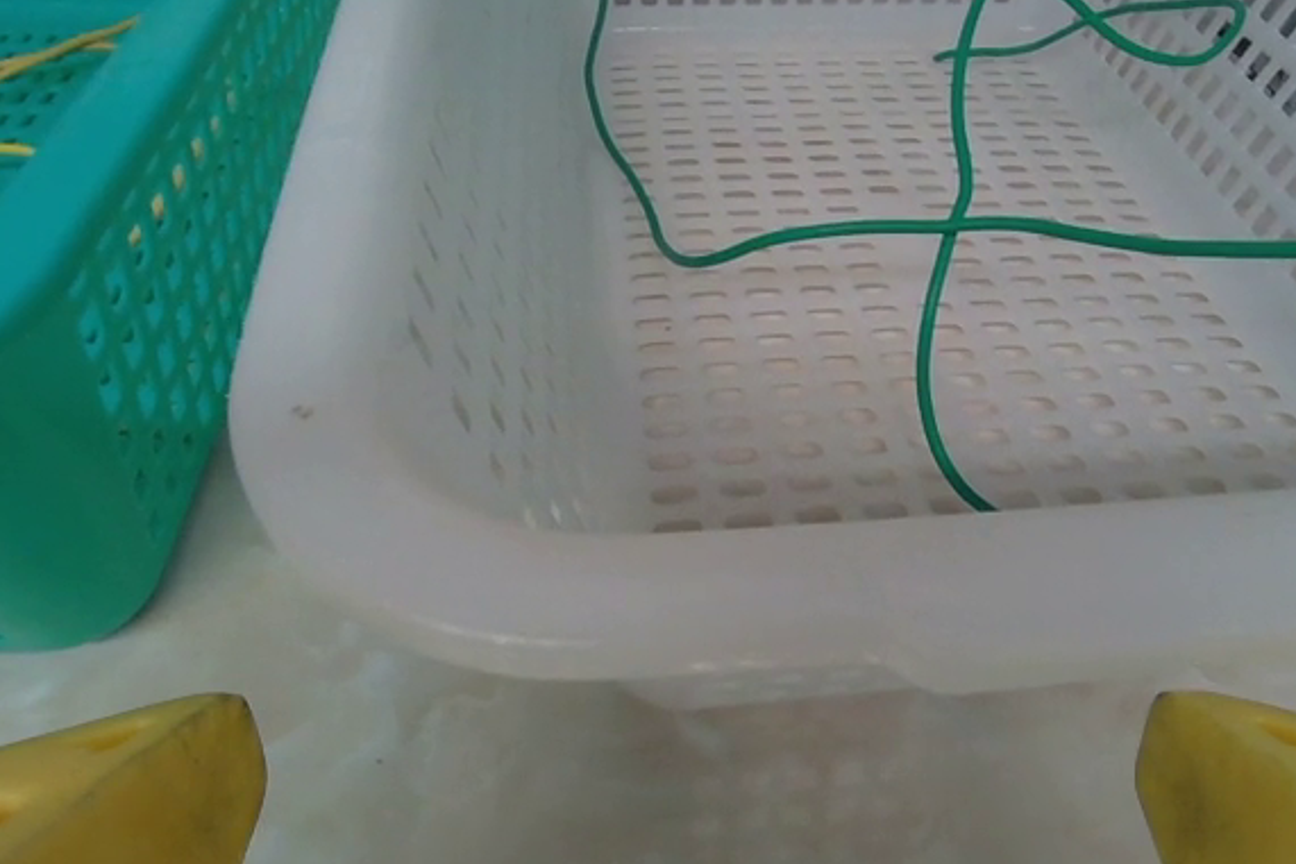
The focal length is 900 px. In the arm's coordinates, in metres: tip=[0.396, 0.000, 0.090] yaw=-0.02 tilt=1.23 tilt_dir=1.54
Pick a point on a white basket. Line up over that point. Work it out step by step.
White basket: at (722, 572)
Going straight down, the gripper lands at: (705, 738)
Error right in the image ≈ 0.000 m
Error up in the image ≈ 0.004 m
Image right, in the arm's axes = (cos(yaw), sin(yaw)) = (cos(-0.02), sin(-0.02)) = (1.000, -0.020)
Image up, in the arm's axes = (-sin(yaw), cos(yaw)) = (0.020, 1.000)
Move = error right * image right + error up * image up = 0.000 * (1.000, -0.020) + 0.004 * (0.020, 1.000) = (0.000, 0.004) m
Target = tip + move = (0.396, 0.000) + (0.000, 0.004) = (0.396, 0.004) m
Distance to move = sqrt(0.000^2 + 0.004^2) = 0.004 m
Lined up already (within 0.02 m)? 0.004 < 0.02, so yes
